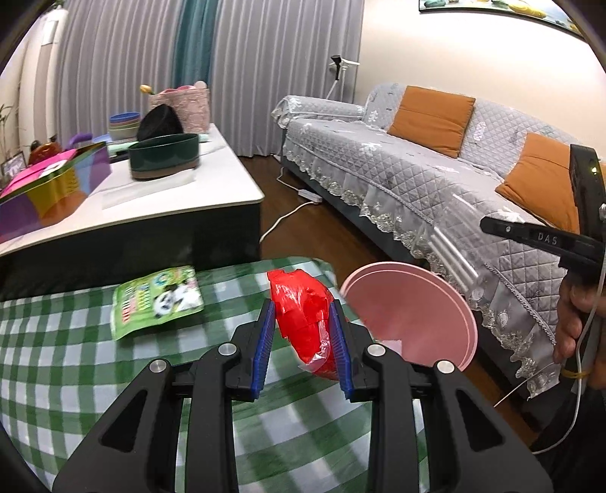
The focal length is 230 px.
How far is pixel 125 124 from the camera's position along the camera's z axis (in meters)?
0.504

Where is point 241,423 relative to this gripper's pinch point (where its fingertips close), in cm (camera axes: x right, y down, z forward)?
(-5.4, 11.8, 2.5)

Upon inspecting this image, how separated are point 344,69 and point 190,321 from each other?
2.270 m

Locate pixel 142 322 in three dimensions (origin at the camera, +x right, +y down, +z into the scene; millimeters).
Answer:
(-170, 80, 195)

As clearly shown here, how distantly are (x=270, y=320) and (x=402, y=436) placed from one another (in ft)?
0.247

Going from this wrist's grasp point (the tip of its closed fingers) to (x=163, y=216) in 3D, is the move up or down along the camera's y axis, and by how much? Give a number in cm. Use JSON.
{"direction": "up", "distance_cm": 7.1}

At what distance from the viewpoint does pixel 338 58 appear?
5.116 ft

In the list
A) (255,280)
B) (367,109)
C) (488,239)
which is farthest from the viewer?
(367,109)

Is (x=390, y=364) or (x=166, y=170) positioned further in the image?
(x=166, y=170)

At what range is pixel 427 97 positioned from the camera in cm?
103.6

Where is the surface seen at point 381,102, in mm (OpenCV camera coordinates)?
(610, -1124, 1487)

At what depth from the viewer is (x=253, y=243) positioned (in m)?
0.317

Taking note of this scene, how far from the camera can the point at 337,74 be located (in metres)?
1.699

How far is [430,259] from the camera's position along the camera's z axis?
64.4 centimetres

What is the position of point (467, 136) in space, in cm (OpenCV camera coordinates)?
(91.1, -61.2, 94.4)

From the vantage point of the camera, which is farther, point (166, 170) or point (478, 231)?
point (478, 231)

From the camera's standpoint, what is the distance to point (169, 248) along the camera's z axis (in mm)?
263

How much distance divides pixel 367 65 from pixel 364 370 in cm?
247.8

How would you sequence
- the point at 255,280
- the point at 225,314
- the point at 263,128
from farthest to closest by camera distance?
the point at 263,128 > the point at 255,280 > the point at 225,314

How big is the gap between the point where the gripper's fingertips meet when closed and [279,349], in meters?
0.121

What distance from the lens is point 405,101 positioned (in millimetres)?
1169

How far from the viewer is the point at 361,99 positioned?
1904mm

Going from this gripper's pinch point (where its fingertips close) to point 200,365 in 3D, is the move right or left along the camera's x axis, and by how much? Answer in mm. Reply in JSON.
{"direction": "left", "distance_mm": 33}

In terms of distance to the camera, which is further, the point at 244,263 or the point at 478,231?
the point at 478,231

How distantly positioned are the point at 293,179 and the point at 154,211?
140.2cm

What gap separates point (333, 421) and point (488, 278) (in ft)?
1.764

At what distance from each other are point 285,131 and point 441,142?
3.468 ft
